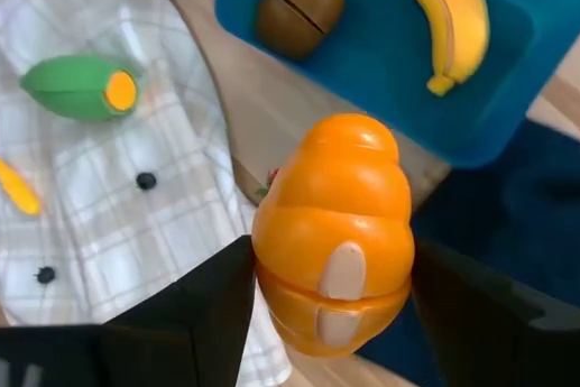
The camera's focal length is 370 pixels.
Does the hand have to go higher or lower in its camera image to point at the yellow banana at pixel (452, 30)? Reply in plain English. Answer: Direction: up.
How far is it, along the gripper's heading, from the fingertips to the yellow banana at pixel (452, 30)? Reply in plain English. Answer: Roughly 0.143m.
Operator question: is the yellow banana at pixel (452, 30) to the gripper's left in this view? Answer: No.
